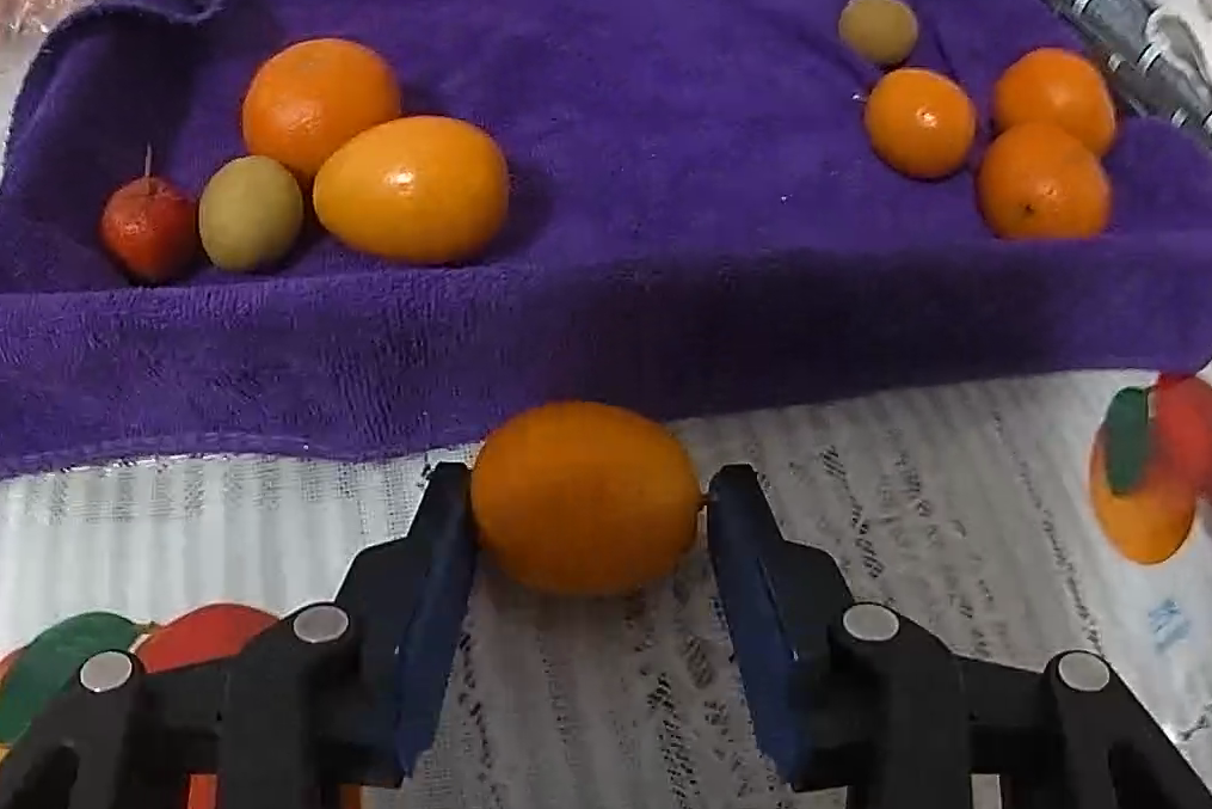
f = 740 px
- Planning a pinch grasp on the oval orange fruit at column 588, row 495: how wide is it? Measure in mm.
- 36 mm
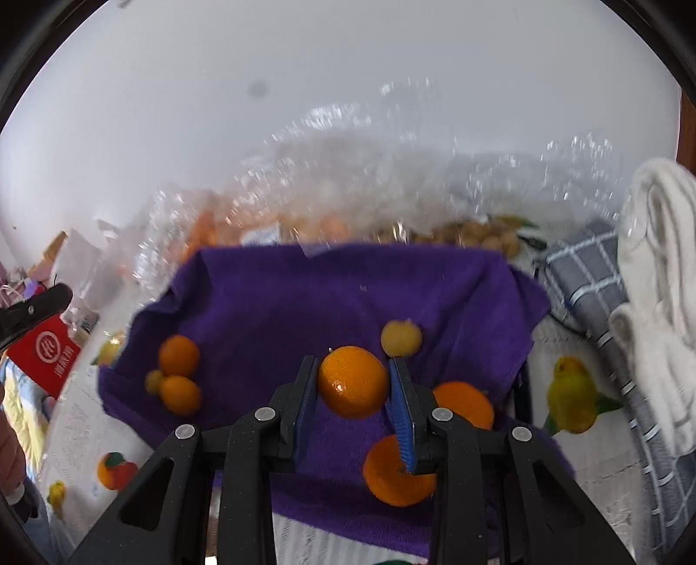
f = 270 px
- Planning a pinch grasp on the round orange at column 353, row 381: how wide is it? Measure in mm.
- 28 mm
